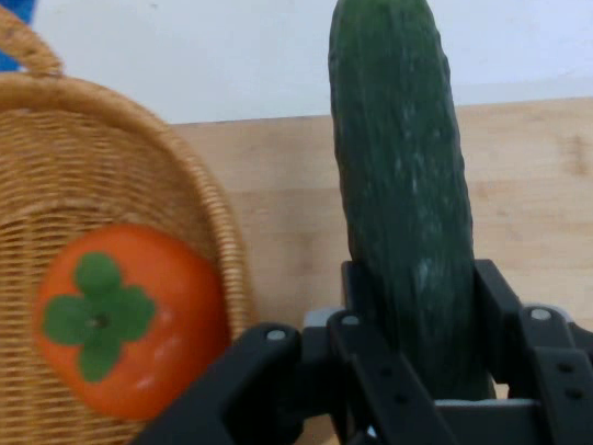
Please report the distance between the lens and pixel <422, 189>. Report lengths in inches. ~6.8 inches
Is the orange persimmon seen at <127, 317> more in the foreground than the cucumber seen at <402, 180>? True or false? False
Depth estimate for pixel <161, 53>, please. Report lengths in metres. ~0.411 metres
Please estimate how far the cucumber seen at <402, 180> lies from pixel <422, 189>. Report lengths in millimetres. ~6 millimetres
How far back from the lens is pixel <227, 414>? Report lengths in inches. ~4.6 inches
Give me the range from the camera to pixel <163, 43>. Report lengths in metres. ~0.413 metres
